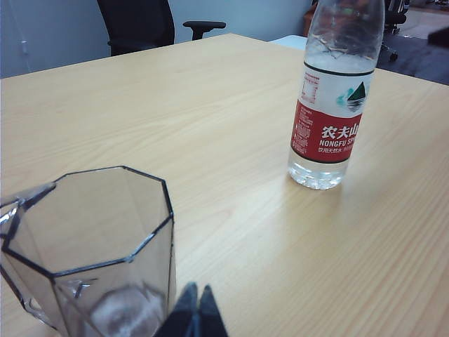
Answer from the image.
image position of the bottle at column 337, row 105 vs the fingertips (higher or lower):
higher
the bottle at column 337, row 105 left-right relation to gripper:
right
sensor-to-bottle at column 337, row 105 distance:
29.0 cm
